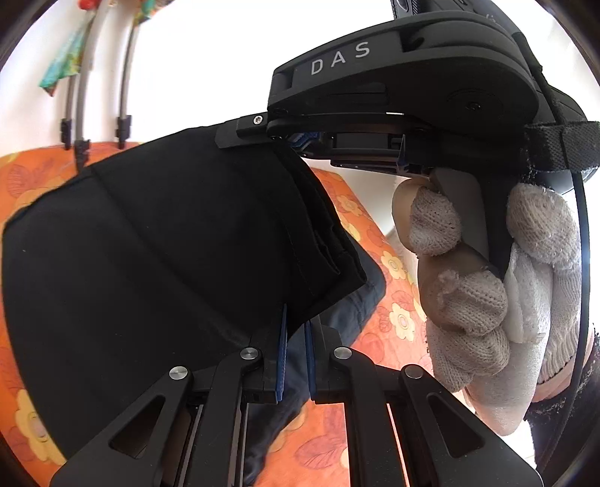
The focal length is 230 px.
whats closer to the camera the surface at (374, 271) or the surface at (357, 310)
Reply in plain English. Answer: The surface at (357, 310) is the nearer one.
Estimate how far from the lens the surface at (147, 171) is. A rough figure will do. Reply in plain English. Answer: The depth is 13 cm.
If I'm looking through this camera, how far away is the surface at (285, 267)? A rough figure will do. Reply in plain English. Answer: The depth is 13 cm.
